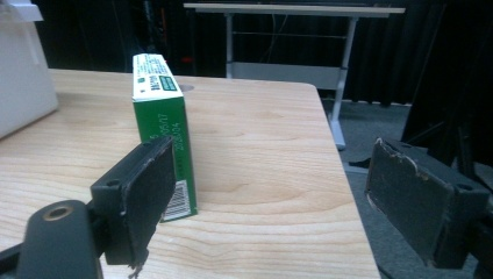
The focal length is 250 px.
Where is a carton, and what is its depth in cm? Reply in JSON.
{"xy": [159, 116], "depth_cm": 14.3}
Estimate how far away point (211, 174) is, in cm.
23.1
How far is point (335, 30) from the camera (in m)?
1.72
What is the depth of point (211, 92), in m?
0.45
